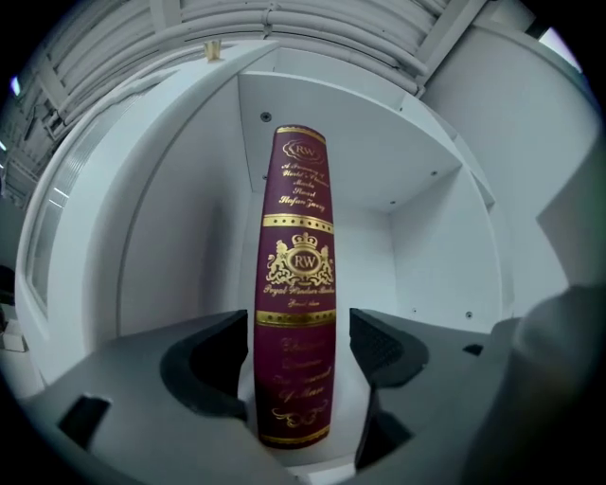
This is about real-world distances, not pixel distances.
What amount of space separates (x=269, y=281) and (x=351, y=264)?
0.285 metres

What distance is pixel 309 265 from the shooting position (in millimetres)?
68

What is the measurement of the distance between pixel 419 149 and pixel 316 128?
169mm

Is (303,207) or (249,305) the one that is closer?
(303,207)

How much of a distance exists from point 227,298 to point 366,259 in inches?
11.98

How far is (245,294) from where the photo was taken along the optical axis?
0.254 metres

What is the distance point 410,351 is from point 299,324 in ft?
0.153

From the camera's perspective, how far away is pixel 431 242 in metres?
0.245

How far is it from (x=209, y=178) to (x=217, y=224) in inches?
2.01

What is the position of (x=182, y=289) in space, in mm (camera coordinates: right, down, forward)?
(-86, 34, 82)

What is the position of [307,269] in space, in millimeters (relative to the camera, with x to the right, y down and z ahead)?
(2, 13, 68)

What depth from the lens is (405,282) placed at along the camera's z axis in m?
0.302

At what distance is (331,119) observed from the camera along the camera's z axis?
0.151 meters

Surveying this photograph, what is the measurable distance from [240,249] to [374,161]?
287 millimetres

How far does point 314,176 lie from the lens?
0.083 meters

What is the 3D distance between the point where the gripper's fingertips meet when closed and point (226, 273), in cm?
13.4

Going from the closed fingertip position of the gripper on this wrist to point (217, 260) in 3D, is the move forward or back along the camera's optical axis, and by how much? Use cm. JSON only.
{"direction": "forward", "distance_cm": 3.8}

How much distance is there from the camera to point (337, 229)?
0.331 m

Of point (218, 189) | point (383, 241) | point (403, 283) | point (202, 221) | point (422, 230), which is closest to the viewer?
point (202, 221)

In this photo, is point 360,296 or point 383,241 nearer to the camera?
point 360,296

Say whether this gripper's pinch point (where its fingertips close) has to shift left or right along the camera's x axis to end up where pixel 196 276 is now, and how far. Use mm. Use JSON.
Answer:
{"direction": "left", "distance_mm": 97}

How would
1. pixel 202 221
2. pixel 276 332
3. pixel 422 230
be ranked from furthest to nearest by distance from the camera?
pixel 422 230 → pixel 202 221 → pixel 276 332

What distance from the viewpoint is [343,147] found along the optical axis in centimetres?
19.2

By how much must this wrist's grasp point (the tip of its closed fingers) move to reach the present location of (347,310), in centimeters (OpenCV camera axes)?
(8.9, 9.6, 17.9)

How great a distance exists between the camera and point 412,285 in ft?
0.924

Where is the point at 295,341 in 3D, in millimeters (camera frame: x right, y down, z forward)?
(-3, 46, 58)

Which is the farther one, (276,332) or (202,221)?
(202,221)
